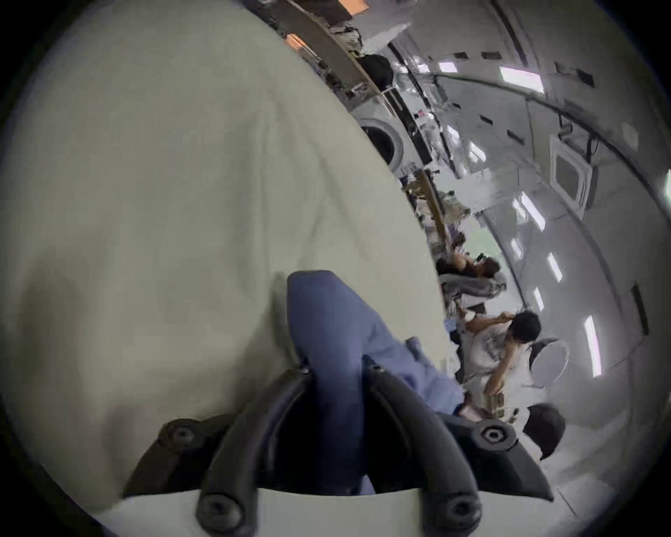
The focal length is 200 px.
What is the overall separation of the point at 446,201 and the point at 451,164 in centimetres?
660.6

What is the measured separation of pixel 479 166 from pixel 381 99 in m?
7.151

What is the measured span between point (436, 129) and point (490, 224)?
9.074 meters

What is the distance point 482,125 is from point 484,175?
261.9cm

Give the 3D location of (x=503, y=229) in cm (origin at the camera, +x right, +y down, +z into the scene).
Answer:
(753.9, -177.6, 675.7)

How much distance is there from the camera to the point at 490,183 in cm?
481.2

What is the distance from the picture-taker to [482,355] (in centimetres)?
104.5

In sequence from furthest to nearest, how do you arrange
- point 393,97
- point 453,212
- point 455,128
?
point 455,128 > point 453,212 > point 393,97

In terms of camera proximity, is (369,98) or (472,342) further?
(472,342)

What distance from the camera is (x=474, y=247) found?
4486 millimetres

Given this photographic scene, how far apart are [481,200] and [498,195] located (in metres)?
0.714

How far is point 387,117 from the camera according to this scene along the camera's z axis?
931 millimetres

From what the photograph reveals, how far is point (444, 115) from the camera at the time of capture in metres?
5.460

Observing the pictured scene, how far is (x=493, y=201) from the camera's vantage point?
5.179 metres

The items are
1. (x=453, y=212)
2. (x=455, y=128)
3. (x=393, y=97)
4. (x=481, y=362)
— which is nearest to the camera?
(x=393, y=97)

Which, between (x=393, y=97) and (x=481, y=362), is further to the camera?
(x=481, y=362)

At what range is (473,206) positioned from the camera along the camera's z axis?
5.520 m

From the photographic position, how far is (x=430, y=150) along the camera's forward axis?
1088 millimetres

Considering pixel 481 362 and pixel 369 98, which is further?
pixel 481 362

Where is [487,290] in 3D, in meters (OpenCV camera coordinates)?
(1.229, 0.173, 1.305)

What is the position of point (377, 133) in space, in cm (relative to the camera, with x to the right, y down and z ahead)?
(25.9, -84.1, 103.8)

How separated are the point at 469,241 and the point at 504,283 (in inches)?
166.31

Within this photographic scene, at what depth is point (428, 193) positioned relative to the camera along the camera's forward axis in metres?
1.322
